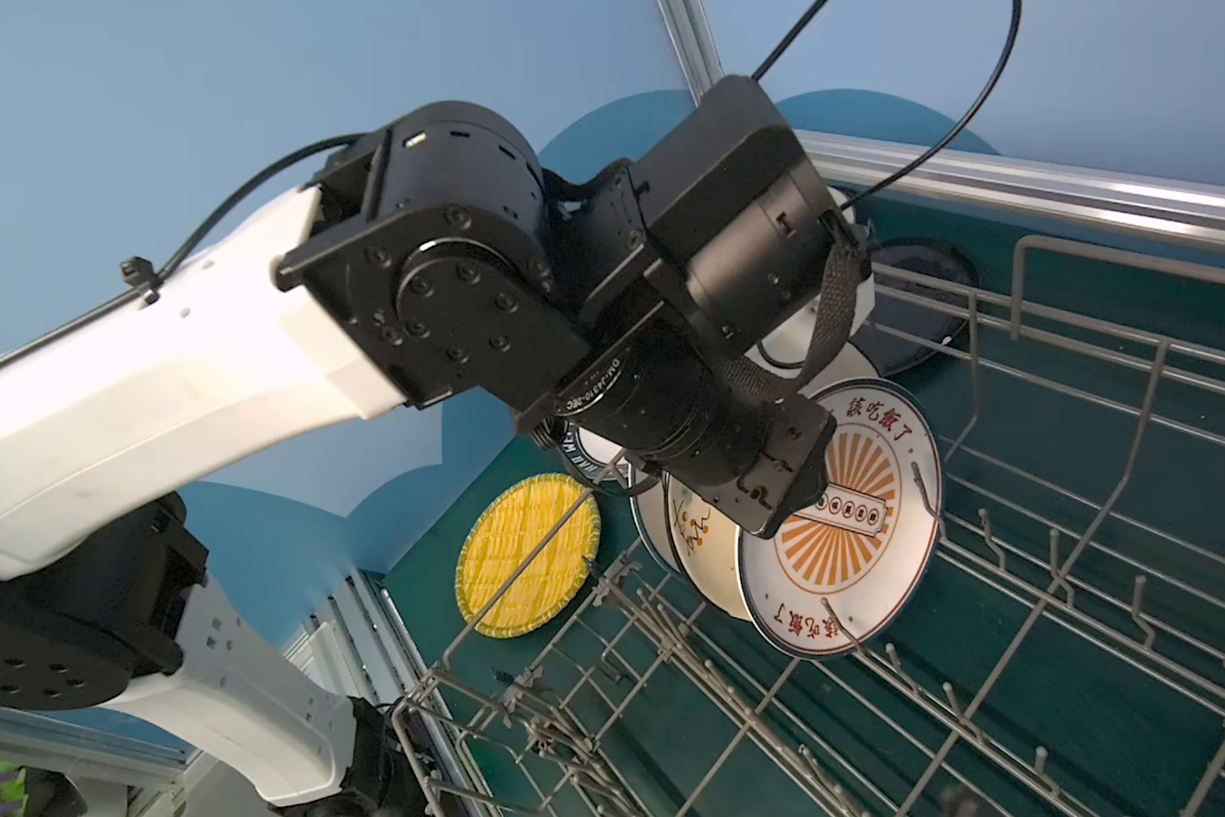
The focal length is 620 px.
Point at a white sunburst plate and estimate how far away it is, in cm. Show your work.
Location: (851, 548)
Endpoints: (784, 650), (911, 401)
Size in the image = √((911 - 784)² + (650 - 401)²) = 280 px
True size ≈ 17.3 cm
Distance = focal length × true size / size in the image = 620 × 17.3 / 280 = 38.3 cm
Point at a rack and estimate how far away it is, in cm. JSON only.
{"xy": [1205, 648], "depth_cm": 36.6}
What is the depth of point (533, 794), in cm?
52.1
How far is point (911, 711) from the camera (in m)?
0.427
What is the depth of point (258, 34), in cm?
52.1
